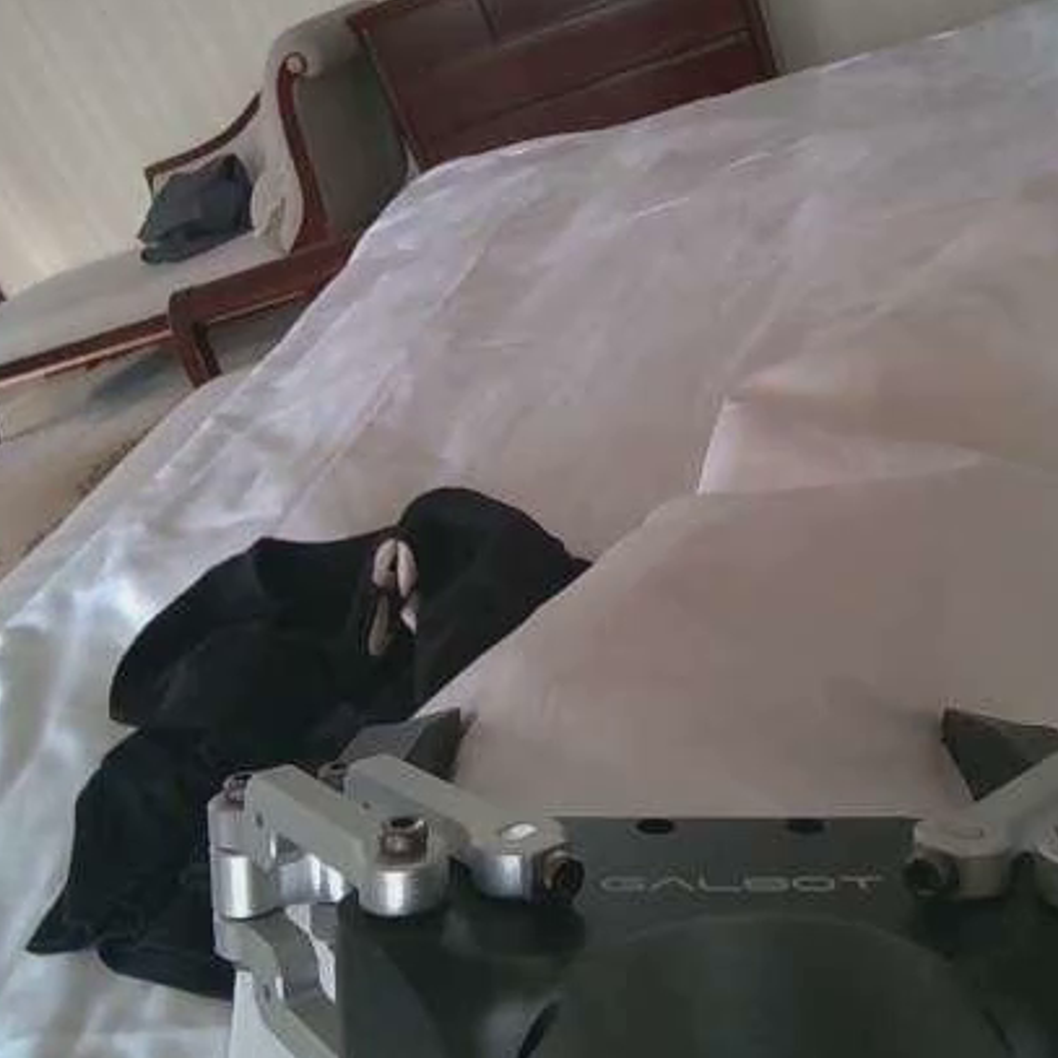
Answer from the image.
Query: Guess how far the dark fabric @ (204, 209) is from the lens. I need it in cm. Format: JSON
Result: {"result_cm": 329}
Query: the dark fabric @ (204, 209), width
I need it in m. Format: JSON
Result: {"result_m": 0.25}
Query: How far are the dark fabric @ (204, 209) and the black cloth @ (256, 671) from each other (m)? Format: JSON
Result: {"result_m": 3.21}
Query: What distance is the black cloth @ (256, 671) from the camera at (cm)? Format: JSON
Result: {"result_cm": 52}
